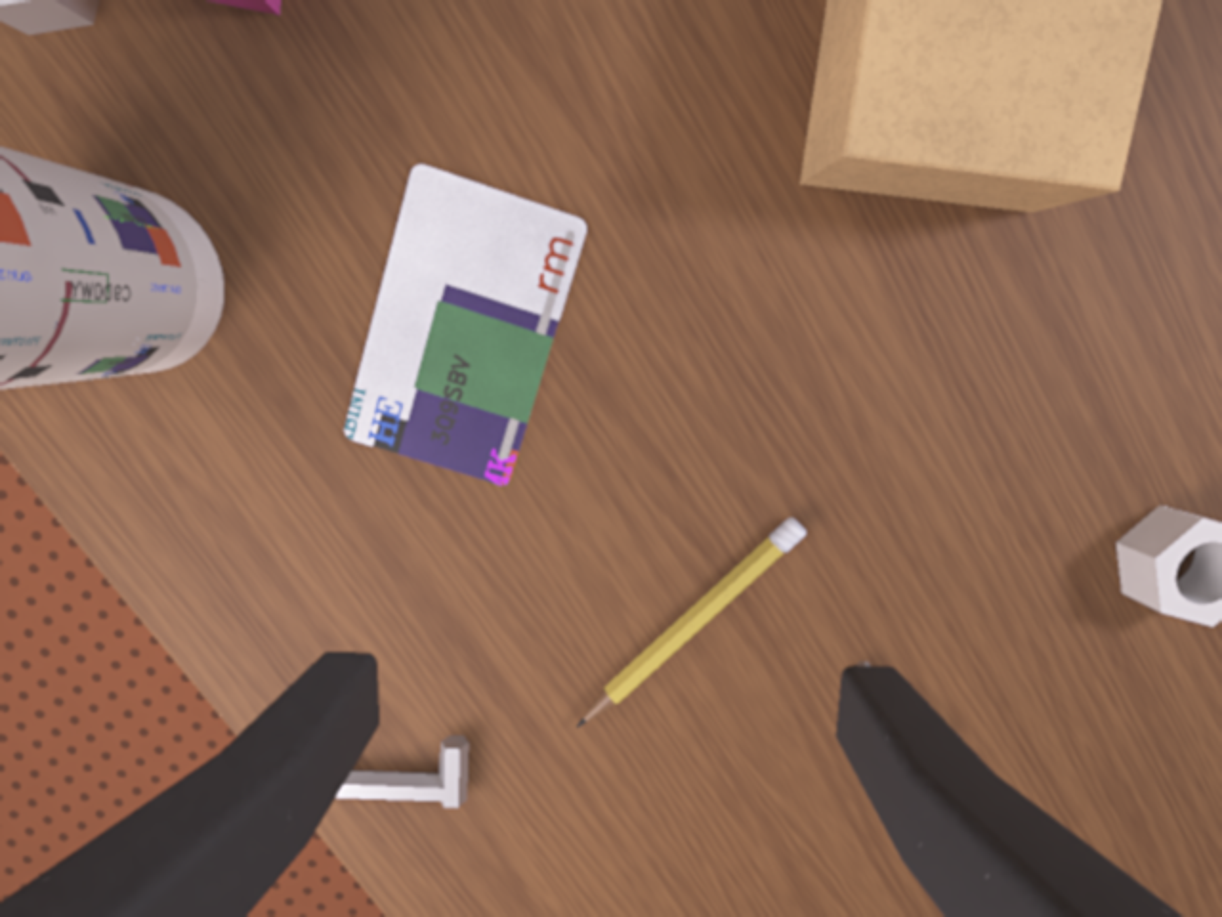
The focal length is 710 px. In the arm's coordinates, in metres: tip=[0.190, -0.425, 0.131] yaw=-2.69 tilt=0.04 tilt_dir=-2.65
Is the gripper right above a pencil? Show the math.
Pencil: at (697, 616)
Where the gripper would land: (596, 505)
Offset right in the image ≈ 0.034 m
Offset up in the image ≈ -0.034 m
Image right, in the arm's axes = (cos(yaw), sin(yaw)) = (cos(-2.69), sin(-2.69)) = (-0.900, -0.436)
Image up, in the arm's axes = (-sin(yaw), cos(yaw)) = (0.436, -0.900)
Move = offset right · image right + offset up · image up = 0.034 · (-0.900, -0.436) + (-0.034) · (0.436, -0.900) = (-0.045, 0.016) m
Goal = tip + move = (0.190, -0.425) + (-0.045, 0.016) = (0.145, -0.409) m
Length of the move = √((-0.045)² + 0.016²) = 0.048 m
Lined up (within 0.02 m)? 0.048 ≥ 0.02, so no
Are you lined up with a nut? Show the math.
Nut: at (1159, 558)
Where the gripper would land: (596, 505)
Offset right in the image ≈ 0.177 m
Offset up in the image ≈ -0.009 m
Image right, in the arm's axes = (cos(yaw), sin(yaw)) = (cos(-2.69), sin(-2.69)) = (-0.900, -0.436)
Image up, in the arm's axes = (-sin(yaw), cos(yaw)) = (0.436, -0.900)
Move = offset right · image right + offset up · image up = 0.177 · (-0.900, -0.436) + (-0.009) · (0.436, -0.900) = (-0.163, -0.069) m
Goal = tip + move = (0.190, -0.425) + (-0.163, -0.069) = (0.027, -0.494) m
Length of the move = √((-0.163)² + (-0.069)²) = 0.177 m
Lined up (within 0.02 m)? 0.177 ≥ 0.02, so no
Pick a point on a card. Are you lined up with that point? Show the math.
Card: at (463, 325)
Where the gripper would land: (596, 505)
Offset right in the image ≈ -0.042 m
Offset up in the image ≈ 0.057 m
Image right, in the arm's axes = (cos(yaw), sin(yaw)) = (cos(-2.69), sin(-2.69)) = (-0.900, -0.436)
Image up, in the arm's axes = (-sin(yaw), cos(yaw)) = (0.436, -0.900)
Move = offset right · image right + offset up · image up = -0.042 · (-0.900, -0.436) + 0.057 · (0.436, -0.900) = (0.063, -0.033) m
Goal = tip + move = (0.190, -0.425) + (0.063, -0.033) = (0.253, -0.458) m
Length of the move = √(0.063² + (-0.033)²) = 0.071 m
Lined up (within 0.02 m)? 0.071 ≥ 0.02, so no
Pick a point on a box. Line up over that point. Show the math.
Box: at (978, 98)
Where the gripper would land: (596, 505)
Offset right in the image ≈ 0.092 m
Offset up in the image ≈ 0.116 m
Image right, in the arm's axes = (cos(yaw), sin(yaw)) = (cos(-2.69), sin(-2.69)) = (-0.900, -0.436)
Image up, in the arm's axes = (-sin(yaw), cos(yaw)) = (0.436, -0.900)
Move = offset right · image right + offset up · image up = 0.092 · (-0.900, -0.436) + 0.116 · (0.436, -0.900) = (-0.032, -0.145) m
Goal = tip + move = (0.190, -0.425) + (-0.032, -0.145) = (0.158, -0.570) m
Length of the move = √((-0.032)² + (-0.145)²) = 0.148 m
Lined up to begin with (within 0.02 m)? 0.148 ≥ 0.02, so no
